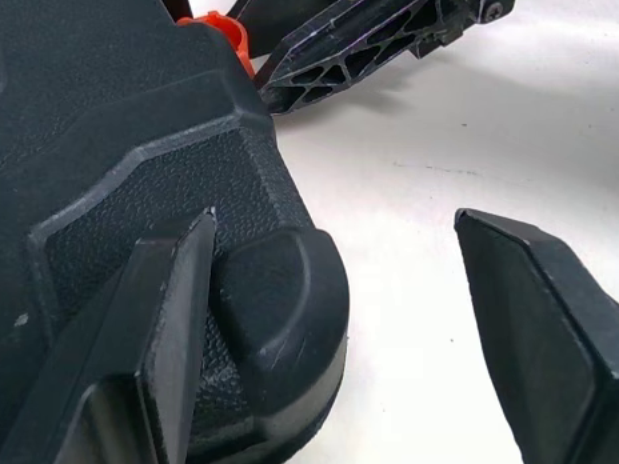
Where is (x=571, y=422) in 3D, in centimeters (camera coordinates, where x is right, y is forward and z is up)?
(3.3, 6.9, -2.4)

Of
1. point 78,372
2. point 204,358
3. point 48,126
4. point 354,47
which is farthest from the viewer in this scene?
point 354,47

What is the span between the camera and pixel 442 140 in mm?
197

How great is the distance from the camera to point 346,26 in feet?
0.556

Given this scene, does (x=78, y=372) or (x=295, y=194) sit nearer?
(x=78, y=372)

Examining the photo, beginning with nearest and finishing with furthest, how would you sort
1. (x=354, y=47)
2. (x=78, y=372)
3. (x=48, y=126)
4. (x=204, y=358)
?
(x=78, y=372) → (x=204, y=358) → (x=48, y=126) → (x=354, y=47)

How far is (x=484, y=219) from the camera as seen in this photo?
0.097 meters

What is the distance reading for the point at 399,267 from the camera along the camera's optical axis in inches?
6.60

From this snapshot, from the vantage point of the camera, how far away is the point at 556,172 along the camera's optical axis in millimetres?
193

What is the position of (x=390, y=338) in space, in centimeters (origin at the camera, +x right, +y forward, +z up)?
(2.3, 15.4, -3.0)

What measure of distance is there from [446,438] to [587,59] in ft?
0.582

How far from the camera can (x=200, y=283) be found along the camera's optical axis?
0.095m

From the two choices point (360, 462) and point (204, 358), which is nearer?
point (204, 358)

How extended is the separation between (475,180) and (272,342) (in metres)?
0.121

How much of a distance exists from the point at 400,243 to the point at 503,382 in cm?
8.8

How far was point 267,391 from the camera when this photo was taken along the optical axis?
93mm

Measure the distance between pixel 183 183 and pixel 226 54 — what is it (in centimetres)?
4.2

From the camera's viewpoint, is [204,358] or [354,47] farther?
[354,47]

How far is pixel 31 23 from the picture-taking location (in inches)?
5.14

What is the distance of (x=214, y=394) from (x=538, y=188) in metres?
0.144

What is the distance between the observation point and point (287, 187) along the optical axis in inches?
4.62

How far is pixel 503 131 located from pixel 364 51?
6.5cm

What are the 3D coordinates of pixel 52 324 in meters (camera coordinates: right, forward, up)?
(-0.044, 0.091, -0.016)
